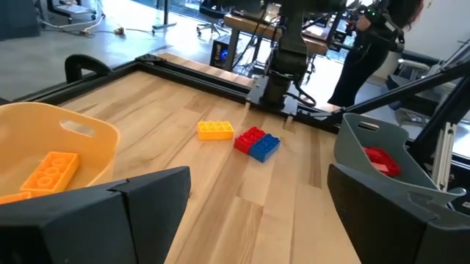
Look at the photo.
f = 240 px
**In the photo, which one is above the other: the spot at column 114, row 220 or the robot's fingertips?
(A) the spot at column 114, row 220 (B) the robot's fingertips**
(B)

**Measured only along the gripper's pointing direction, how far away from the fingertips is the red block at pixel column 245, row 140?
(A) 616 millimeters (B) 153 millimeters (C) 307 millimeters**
(C)

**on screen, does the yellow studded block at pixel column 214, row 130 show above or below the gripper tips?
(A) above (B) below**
(A)

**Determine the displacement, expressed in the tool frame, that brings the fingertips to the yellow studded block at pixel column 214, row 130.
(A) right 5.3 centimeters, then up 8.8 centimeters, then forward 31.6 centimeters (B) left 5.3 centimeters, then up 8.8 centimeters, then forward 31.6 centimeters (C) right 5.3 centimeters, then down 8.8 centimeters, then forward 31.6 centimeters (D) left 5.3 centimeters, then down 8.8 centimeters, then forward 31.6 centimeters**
(D)

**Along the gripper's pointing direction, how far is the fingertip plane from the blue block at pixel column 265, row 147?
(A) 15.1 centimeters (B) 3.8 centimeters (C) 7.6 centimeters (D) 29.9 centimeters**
(D)

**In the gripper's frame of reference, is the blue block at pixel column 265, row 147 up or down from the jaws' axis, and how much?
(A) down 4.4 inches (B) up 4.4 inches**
(A)

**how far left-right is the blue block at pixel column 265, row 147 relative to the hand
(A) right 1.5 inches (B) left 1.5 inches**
(A)

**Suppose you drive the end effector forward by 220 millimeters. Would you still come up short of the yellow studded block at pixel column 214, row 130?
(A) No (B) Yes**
(B)

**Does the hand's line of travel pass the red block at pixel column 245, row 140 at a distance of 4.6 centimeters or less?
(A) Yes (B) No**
(B)

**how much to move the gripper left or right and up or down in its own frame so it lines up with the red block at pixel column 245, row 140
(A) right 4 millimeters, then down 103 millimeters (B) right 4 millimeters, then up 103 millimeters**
(A)

